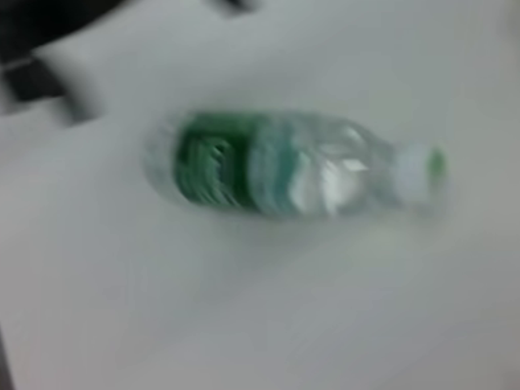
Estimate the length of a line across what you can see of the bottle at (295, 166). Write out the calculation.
Physical span ≈ 5.9 cm
Edge pixels: (295, 111), (295, 218)
Span in the image = 218 − 111 = 107 px
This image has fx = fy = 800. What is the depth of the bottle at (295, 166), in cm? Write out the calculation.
Distance from the camera = focal length × physical span / span in the image = 800 × 5.9 / 107 = 44.1 cm
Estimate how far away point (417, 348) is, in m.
0.38
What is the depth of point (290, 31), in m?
0.61
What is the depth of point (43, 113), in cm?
66.3
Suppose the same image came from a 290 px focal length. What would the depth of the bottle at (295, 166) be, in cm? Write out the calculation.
Distance from the camera = focal length × physical span / span in the image = 290 × 5.9 / 107 = 16.0 cm
